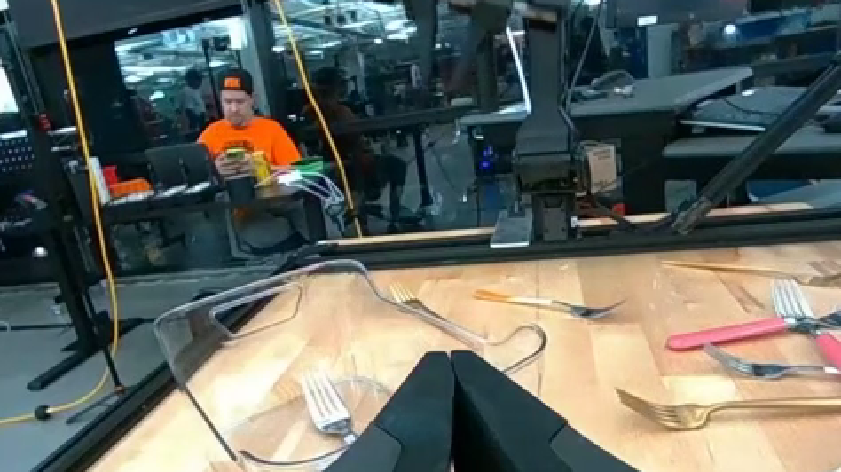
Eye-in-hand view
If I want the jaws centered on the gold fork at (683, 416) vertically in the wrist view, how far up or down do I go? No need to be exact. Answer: 7 inches down.
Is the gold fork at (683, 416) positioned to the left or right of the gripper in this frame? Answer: Right.
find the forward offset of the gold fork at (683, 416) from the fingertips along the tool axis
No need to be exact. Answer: Approx. 9 inches.
